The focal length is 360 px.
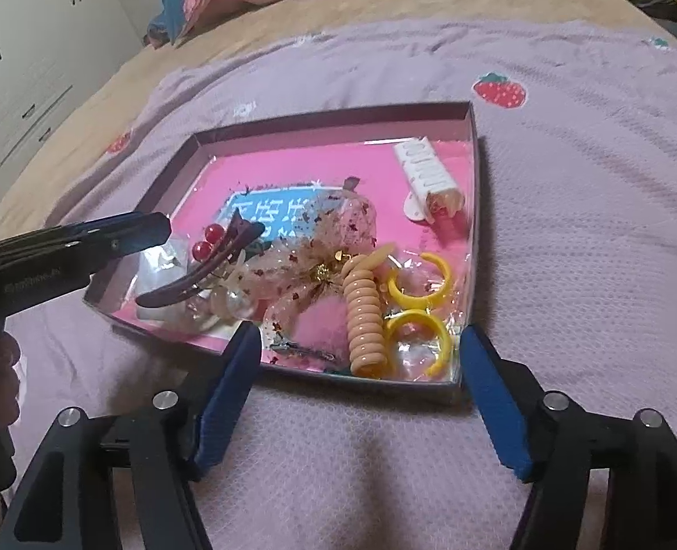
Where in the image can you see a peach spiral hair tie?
(365,317)

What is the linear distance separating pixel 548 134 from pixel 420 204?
0.497ft

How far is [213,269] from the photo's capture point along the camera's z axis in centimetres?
23.4

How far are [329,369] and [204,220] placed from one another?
211mm

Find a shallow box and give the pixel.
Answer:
(471, 183)

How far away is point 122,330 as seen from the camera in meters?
0.273

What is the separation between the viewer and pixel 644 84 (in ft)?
0.801

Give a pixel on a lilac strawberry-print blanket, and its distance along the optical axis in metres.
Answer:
(596, 235), 0.188 metres

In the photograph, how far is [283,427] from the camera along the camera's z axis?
192 mm

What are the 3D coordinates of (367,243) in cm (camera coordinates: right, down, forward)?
(1.7, -1.9, 21.1)

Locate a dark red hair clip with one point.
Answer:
(189,282)

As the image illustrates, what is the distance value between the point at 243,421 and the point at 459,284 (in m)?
0.151

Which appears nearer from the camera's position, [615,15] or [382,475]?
[382,475]

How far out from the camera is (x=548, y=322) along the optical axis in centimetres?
17.5

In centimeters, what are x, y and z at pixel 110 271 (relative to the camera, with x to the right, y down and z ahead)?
(-21.5, 0.2, 28.8)

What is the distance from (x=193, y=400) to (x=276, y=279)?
0.462 ft

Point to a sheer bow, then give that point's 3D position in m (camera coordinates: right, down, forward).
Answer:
(305, 264), at (-0.020, -0.006, 0.216)

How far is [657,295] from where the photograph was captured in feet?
0.501

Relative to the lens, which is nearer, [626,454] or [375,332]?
[626,454]

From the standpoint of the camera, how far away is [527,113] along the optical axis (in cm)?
26.9

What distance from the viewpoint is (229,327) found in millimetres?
239

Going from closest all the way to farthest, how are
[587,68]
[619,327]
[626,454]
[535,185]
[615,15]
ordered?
[626,454] < [619,327] < [535,185] < [587,68] < [615,15]

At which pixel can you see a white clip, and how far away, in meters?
(430, 180), 0.210 meters
